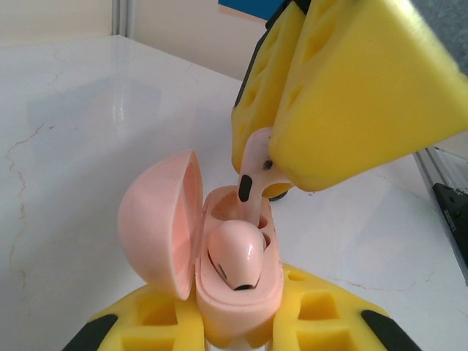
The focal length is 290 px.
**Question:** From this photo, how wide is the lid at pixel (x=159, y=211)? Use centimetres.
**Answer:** 2.0 cm.

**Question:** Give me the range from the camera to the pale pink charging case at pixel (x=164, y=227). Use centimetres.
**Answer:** 5.8 cm.

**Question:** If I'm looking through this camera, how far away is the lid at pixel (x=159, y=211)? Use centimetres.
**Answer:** 6.1 cm.

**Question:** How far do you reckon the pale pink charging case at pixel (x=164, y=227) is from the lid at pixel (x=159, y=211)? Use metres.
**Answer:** 0.004 m.

